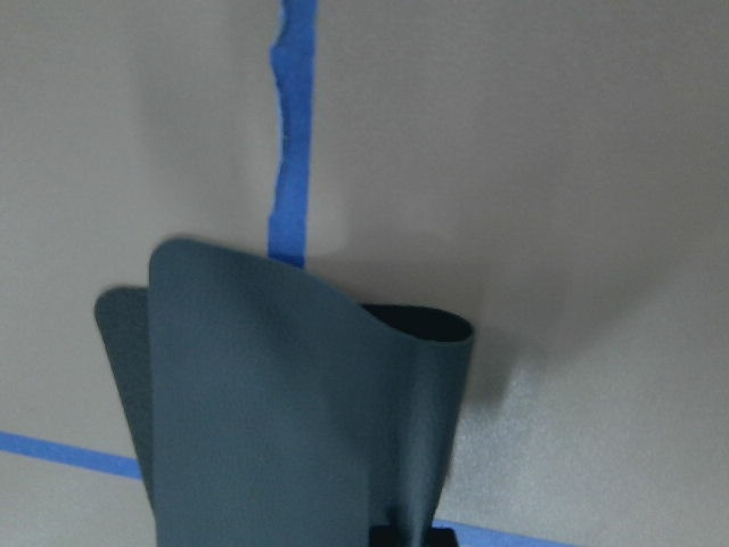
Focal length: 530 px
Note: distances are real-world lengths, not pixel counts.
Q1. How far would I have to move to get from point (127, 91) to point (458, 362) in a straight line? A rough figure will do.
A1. 10 cm

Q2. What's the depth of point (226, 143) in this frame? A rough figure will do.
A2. 13 cm

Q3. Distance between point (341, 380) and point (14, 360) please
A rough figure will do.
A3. 11 cm

